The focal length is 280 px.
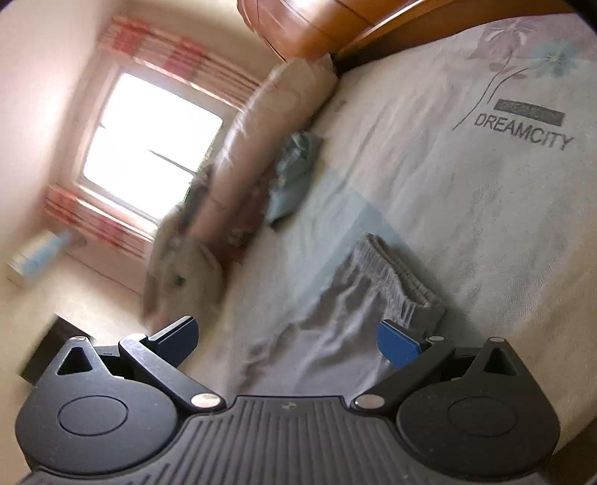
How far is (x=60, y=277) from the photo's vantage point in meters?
2.17

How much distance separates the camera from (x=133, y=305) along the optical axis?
8.482 ft

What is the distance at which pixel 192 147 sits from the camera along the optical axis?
250.8 centimetres

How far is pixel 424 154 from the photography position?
245 millimetres

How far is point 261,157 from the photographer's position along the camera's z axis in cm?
84.6

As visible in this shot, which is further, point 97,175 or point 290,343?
point 97,175

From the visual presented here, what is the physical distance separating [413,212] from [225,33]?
8.541 ft

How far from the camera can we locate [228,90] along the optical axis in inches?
80.78

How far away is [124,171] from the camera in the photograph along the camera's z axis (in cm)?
251.5

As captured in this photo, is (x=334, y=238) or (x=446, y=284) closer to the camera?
(x=446, y=284)

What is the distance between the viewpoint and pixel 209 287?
82.5 centimetres

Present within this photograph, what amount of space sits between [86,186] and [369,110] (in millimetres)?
3241

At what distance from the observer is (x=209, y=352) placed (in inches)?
27.40

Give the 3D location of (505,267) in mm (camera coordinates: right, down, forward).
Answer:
(121, 6, 123)

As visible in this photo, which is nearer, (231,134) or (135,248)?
(231,134)

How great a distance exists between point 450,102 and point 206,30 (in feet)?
8.51

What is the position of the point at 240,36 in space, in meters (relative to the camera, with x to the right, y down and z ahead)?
(-0.439, -1.920, 1.835)

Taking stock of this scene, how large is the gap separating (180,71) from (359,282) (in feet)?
8.42

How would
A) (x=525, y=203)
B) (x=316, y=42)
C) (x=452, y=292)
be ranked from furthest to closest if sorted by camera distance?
(x=316, y=42)
(x=452, y=292)
(x=525, y=203)

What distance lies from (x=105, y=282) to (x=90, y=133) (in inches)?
64.29

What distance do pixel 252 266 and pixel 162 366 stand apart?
61.2cm

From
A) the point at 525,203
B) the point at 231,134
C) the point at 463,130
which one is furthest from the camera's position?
the point at 231,134

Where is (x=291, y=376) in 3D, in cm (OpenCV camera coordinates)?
(0.1, 13.2, 28.7)
